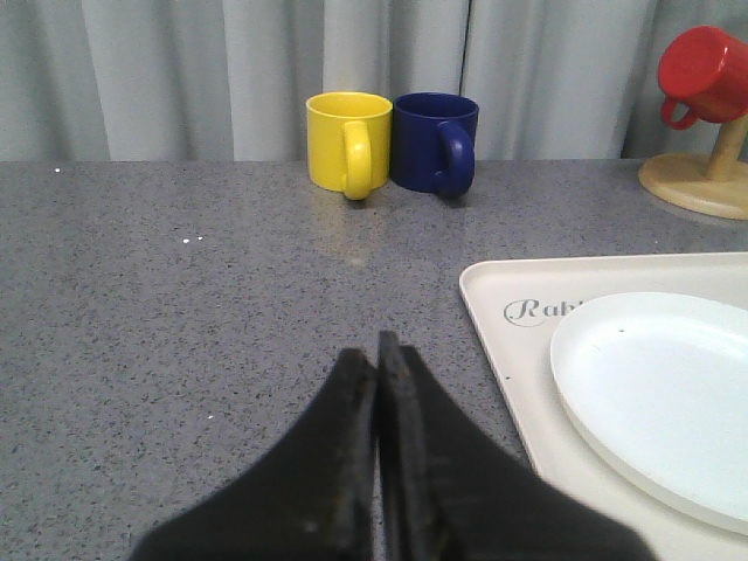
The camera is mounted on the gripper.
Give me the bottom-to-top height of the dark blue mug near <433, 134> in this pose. It stands 3.1 in high.
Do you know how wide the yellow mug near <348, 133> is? Best guess: 3.3 in.
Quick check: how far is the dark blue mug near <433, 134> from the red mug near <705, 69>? Roughly 9.6 in in a straight line.
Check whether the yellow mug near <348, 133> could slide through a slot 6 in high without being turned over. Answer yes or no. yes
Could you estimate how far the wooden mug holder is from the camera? I'd say 23.9 in.
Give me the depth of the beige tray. About 16.6 in.
